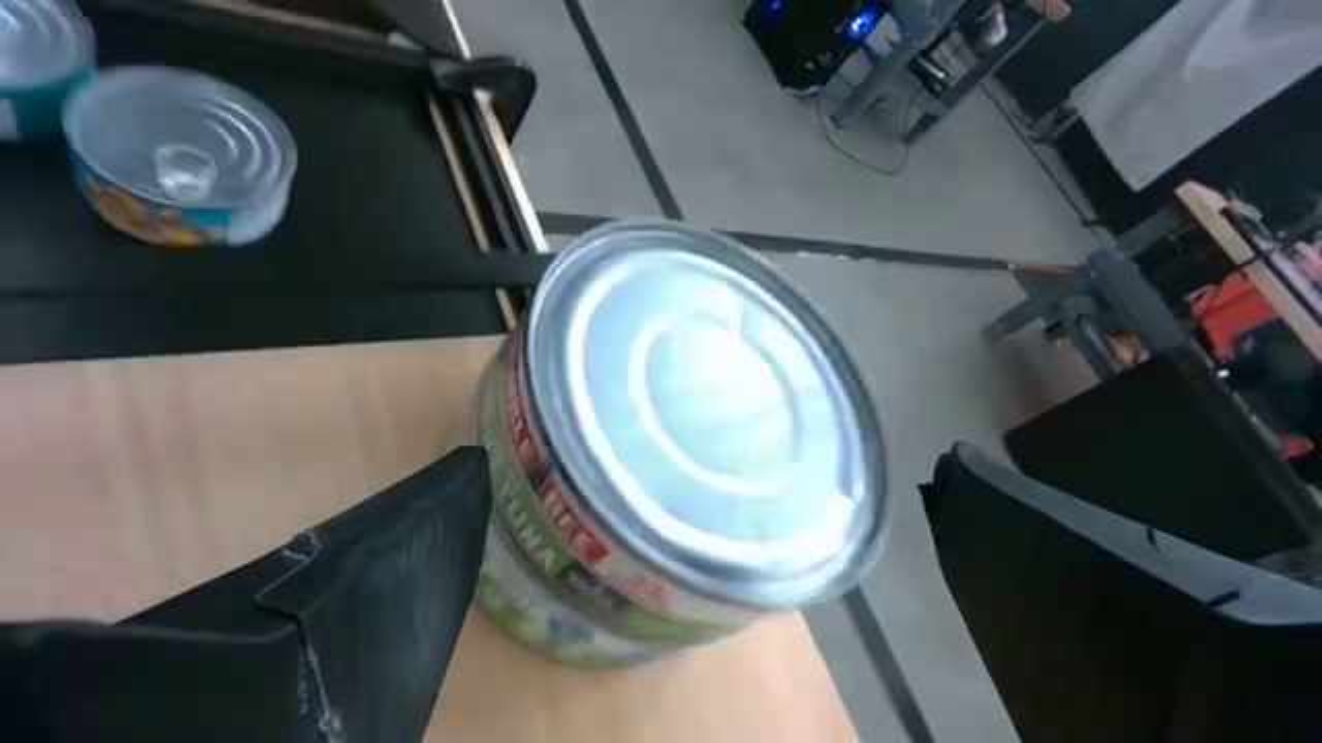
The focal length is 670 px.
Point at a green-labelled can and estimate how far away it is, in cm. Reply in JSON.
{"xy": [693, 442], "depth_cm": 12.1}
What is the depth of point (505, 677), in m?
0.14
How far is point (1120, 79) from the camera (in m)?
3.89
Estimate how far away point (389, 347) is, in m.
0.17
